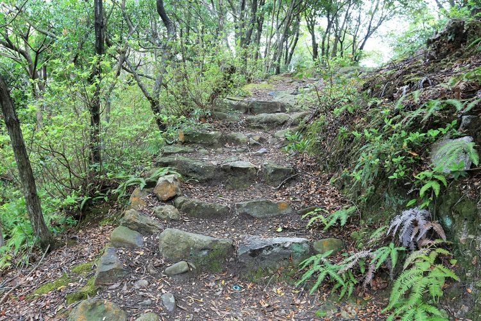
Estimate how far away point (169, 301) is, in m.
3.00
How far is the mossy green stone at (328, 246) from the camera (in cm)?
358.8
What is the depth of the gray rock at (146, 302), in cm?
293.9
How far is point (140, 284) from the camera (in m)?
3.17
